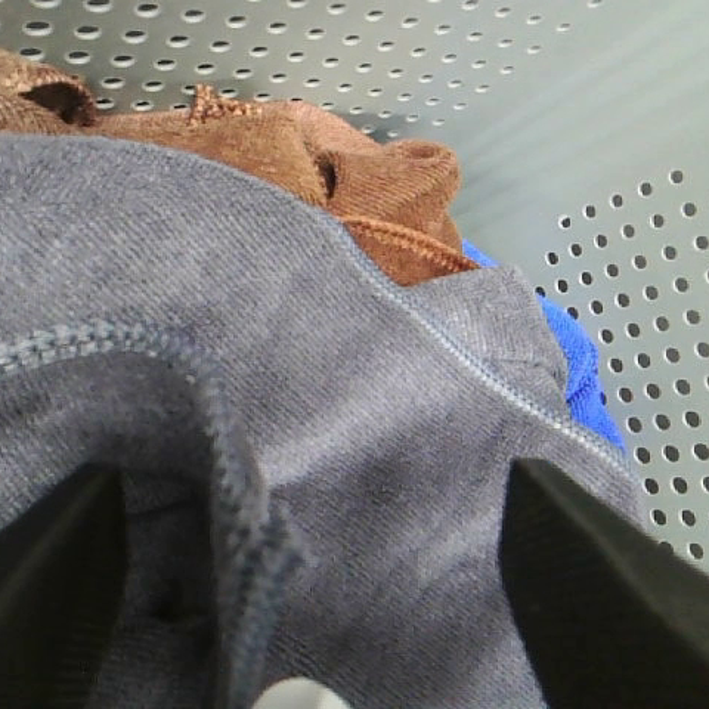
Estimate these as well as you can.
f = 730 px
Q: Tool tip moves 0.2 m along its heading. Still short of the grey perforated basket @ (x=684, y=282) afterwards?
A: No
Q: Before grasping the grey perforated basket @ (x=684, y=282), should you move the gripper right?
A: Yes
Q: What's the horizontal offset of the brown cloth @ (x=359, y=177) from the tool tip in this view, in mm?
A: 14 mm right, more or less.
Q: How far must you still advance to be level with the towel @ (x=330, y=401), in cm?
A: Around 6.1 cm forward.
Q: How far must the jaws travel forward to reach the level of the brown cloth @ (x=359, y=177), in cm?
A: 9.7 cm in the pointing direction.
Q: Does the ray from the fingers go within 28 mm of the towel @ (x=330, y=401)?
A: Yes
